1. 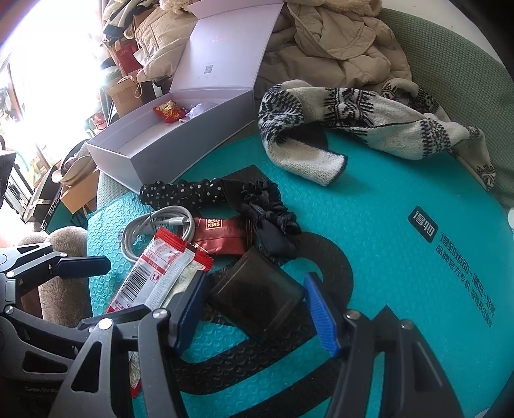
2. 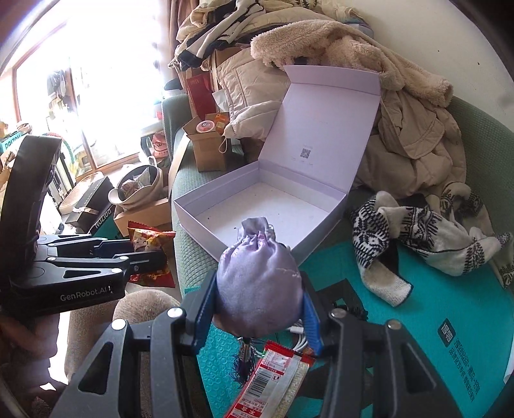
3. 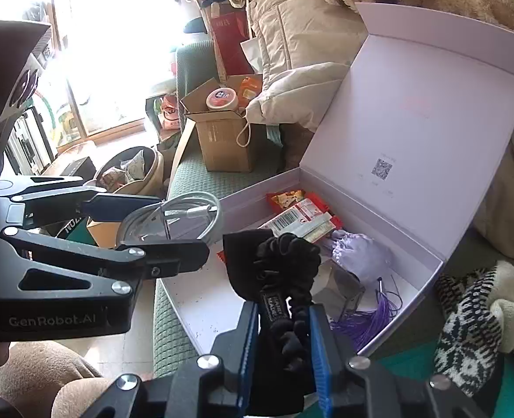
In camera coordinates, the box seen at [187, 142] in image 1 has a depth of 21 cm.
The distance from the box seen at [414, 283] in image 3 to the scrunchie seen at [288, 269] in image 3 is 21 cm.
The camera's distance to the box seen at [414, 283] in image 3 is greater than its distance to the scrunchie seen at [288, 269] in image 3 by 13 cm.
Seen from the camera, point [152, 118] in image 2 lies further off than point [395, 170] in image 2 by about 89 cm.
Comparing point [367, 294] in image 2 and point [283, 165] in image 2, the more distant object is point [283, 165] in image 2.
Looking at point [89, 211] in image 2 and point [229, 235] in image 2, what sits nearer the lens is point [229, 235] in image 2.
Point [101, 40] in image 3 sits 172 cm from the camera.
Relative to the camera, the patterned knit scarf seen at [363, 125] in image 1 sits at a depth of 23 cm.
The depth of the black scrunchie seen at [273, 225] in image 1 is 15 cm.
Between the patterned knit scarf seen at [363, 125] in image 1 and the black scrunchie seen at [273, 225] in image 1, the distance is 22 cm.
